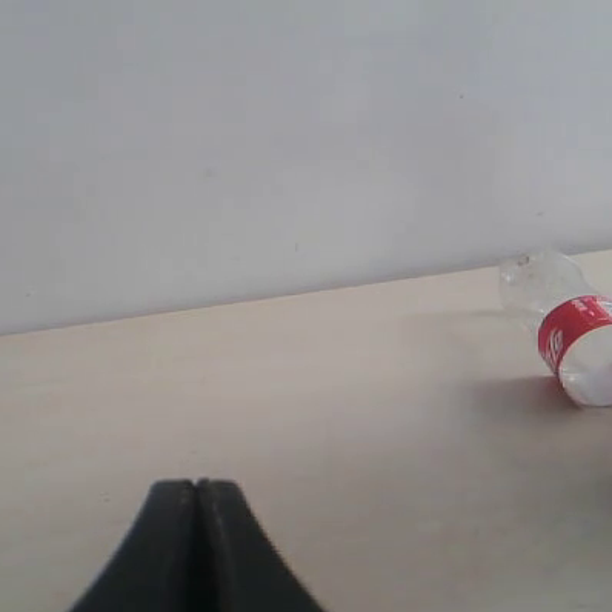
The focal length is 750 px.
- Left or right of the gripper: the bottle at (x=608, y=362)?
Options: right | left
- right
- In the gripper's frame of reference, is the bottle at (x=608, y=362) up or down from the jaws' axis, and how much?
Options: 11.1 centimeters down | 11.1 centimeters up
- 11.1 centimeters down
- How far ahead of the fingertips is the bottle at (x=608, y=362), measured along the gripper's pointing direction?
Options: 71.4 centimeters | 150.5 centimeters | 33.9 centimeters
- 33.9 centimeters
